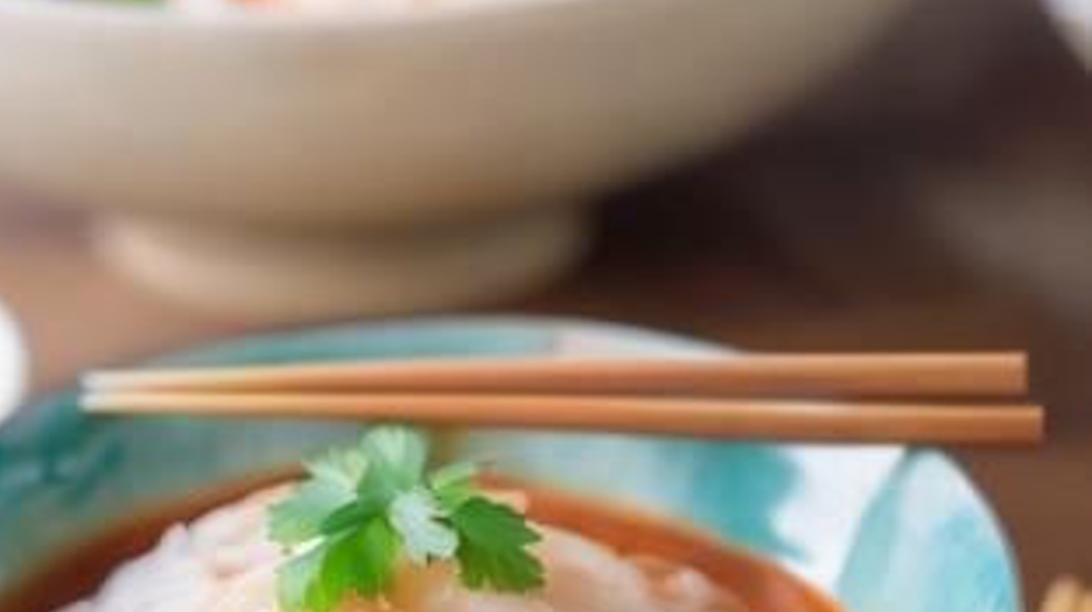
Measured from the camera, the farther of the wooden chopstick near 614,417 and the bowl foot near 348,264 is the bowl foot.
The camera sees the pair of wooden chopsticks near 621,396 at a depth of 540 millimetres.
In this image, the depth of the green vegetable garnish near 393,526 is roughly 483 millimetres.
The estimated length of the bowl foot near 348,264 is 89 millimetres.
